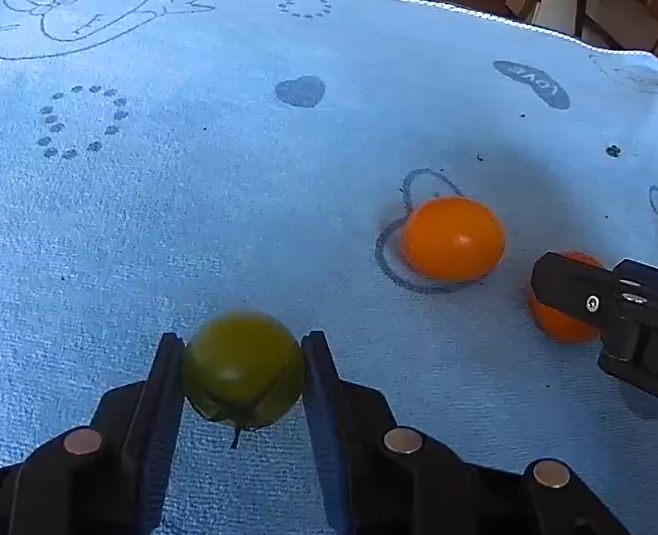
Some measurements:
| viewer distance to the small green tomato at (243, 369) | 0.110 meters |
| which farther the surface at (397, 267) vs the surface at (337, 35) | the surface at (337, 35) |
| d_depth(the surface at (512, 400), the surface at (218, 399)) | 0.070 meters |
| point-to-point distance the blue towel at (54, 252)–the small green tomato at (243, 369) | 0.112 meters |
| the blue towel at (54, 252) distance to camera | 0.174 meters |
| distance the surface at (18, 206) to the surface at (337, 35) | 0.270 meters |
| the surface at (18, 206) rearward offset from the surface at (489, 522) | 0.111 meters |
